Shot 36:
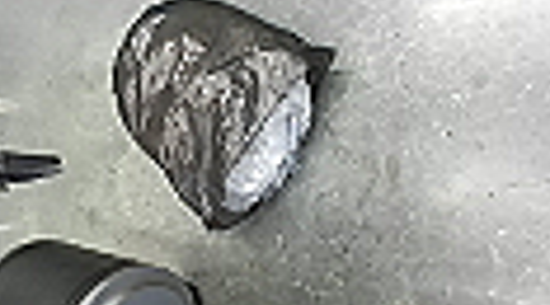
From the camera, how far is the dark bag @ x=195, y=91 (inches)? Roughly 24.3 in
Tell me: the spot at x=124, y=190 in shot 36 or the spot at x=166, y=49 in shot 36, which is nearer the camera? The spot at x=166, y=49 in shot 36
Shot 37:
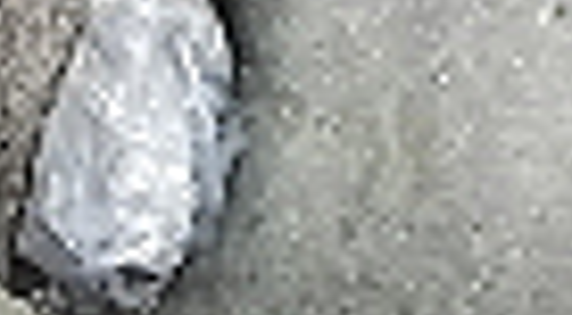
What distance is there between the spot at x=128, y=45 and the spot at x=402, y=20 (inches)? Roughly 6.0 in
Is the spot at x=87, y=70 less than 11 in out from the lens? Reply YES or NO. NO
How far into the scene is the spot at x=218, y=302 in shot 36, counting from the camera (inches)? Roughly 32.4 in
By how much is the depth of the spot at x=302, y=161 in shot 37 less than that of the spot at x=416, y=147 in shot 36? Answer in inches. 4.9 in
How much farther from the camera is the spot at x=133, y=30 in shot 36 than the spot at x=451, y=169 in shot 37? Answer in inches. 10.0 in
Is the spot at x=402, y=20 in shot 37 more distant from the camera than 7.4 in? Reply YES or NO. YES
